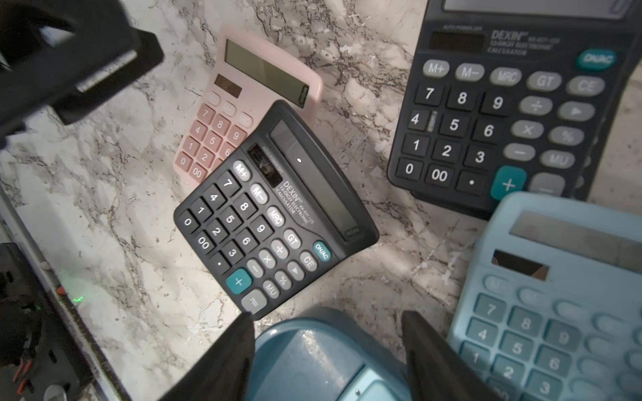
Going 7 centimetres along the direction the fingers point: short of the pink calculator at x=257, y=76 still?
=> Yes.
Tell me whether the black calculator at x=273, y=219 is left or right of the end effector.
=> left
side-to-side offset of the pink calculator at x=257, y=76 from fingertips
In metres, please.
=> 0.061 left
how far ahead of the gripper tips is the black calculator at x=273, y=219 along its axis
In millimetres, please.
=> 91
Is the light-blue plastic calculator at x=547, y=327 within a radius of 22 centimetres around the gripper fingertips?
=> Yes.
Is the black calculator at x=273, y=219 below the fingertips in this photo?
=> No.
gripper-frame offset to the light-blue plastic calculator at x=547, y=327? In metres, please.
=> 0.148 right / 0.050 down / 0.036 forward
